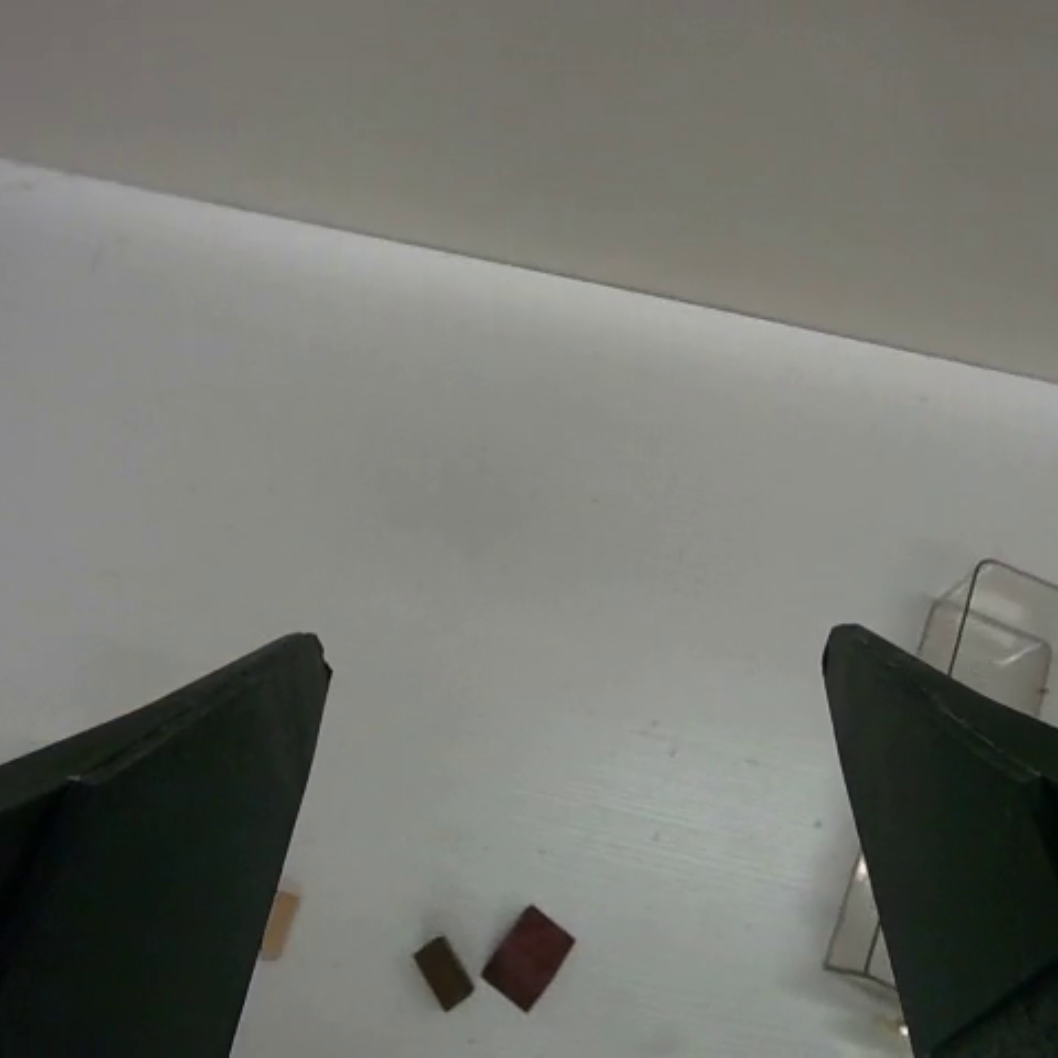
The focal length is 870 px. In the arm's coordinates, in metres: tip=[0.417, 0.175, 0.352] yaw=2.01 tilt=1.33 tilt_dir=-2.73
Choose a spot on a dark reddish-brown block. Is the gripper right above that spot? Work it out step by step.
Dark reddish-brown block: pixel (523, 968)
Going straight down, the gripper lands at: (531, 855)
Gap right in the image ≈ -0.002 m
Gap up in the image ≈ -0.052 m
Image right, in the arm's axes = (cos(yaw), sin(yaw)) = (cos(2.01), sin(2.01)) = (-0.425, 0.905)
Image up, in the arm's axes = (-sin(yaw), cos(yaw)) = (-0.905, -0.425)
Move = gap right · image right + gap up · image up = -0.002 · (-0.425, 0.905) + (-0.052) · (-0.905, -0.425) = (0.048, 0.020) m
Goal = tip + move = (0.417, 0.175) + (0.048, 0.020) = (0.465, 0.195) m
Distance to move = √(0.048² + 0.020²) = 0.052 m
Lined up (within 0.02 m)? 0.052 ≥ 0.02, so no
